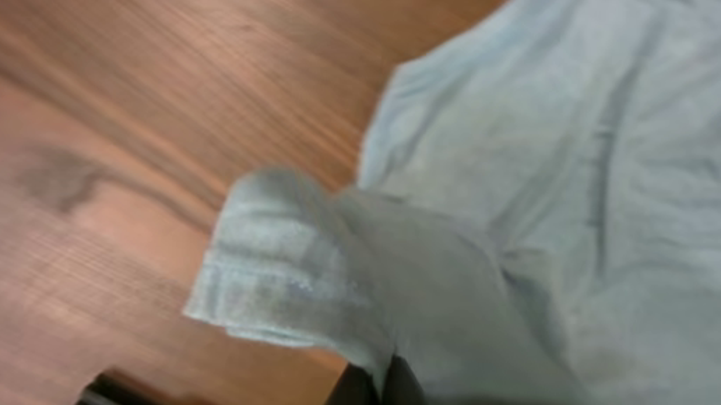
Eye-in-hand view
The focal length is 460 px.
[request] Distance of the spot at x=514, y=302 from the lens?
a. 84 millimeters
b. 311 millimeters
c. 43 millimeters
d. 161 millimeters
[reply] b
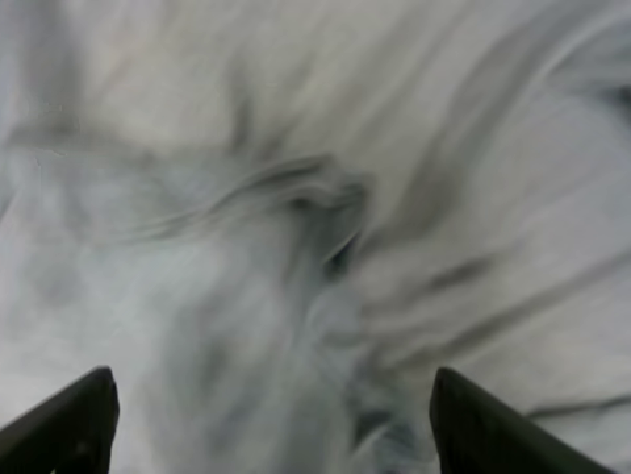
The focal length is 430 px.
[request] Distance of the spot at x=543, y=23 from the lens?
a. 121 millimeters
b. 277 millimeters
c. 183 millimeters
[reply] c
